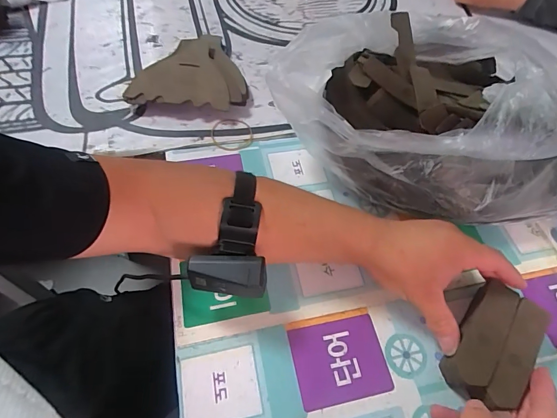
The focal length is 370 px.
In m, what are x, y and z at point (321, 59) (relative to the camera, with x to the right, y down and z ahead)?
(0.049, -0.169, 0.416)

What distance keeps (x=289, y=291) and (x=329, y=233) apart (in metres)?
0.084

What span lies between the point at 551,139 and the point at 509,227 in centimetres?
11.7

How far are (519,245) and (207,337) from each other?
36.7cm

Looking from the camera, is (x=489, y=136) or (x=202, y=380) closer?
(x=202, y=380)

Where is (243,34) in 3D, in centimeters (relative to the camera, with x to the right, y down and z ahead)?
(-6.1, -31.2, 66.2)

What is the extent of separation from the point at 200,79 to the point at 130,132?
12.6 cm

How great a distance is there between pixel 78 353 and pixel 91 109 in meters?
0.343

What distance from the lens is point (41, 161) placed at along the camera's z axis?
305 millimetres

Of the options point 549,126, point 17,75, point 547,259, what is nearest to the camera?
point 549,126

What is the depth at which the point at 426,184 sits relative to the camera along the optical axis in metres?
0.399

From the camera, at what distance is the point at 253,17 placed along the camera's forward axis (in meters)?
0.708

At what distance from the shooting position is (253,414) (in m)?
0.331

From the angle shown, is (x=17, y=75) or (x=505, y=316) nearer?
(x=505, y=316)

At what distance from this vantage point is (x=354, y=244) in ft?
1.133

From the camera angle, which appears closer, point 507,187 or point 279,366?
point 279,366

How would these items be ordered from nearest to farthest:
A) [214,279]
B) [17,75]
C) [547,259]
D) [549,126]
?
[214,279] → [549,126] → [547,259] → [17,75]

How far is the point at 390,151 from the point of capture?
39.9 centimetres

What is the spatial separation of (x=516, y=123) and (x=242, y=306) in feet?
1.114

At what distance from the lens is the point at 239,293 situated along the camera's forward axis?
334 mm

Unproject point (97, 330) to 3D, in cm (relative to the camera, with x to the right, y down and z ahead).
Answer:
(-25.3, 17.1, 53.1)

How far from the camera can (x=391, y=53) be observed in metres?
0.513

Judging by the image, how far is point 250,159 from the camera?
1.651 feet
